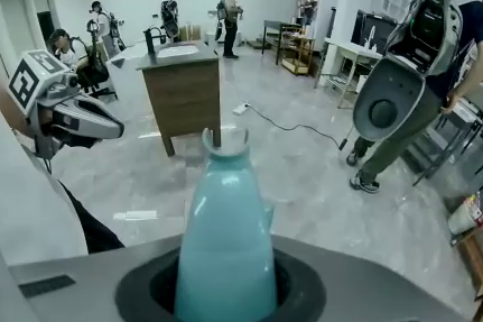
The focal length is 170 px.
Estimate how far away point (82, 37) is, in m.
3.304
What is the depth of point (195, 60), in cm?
91.6
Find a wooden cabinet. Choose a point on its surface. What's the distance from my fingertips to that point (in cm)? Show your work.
Where the fingertips would meet: pixel (216, 224), depth ≈ 10.7 cm
Wooden cabinet: pixel (183, 102), depth ≈ 110.8 cm
Forward = object depth - fingertip depth = 110.8 - 10.7 = 100.1 cm
Right of the fingertips ≈ -28.8 cm
Down from the fingertips ≈ -33.5 cm
Total distance = √(forward² + right² + down²) = √(100.1² + (-28.8)² + (-33.5)²) = 109.4 cm
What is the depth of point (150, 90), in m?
0.985
